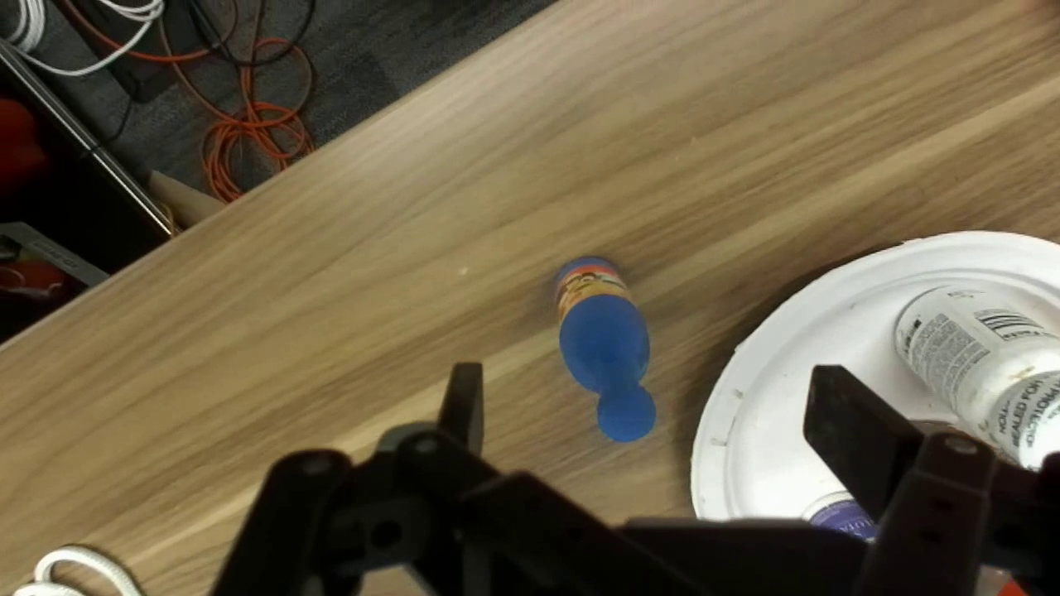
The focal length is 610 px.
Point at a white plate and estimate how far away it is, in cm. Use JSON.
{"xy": [770, 431], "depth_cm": 30.4}
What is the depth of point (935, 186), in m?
0.263
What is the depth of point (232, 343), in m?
0.285
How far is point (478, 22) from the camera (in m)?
1.221
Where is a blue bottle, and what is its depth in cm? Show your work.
Location: (604, 339)
Edges: (562, 357), (649, 342)
Span in the image = sqrt((649 - 562)^2 + (357 - 342)^2) = 88 px
Real span: about 3.0 cm
Distance = focal length * real span / span in the image = 610 * 3.0 / 88 = 20.8 cm
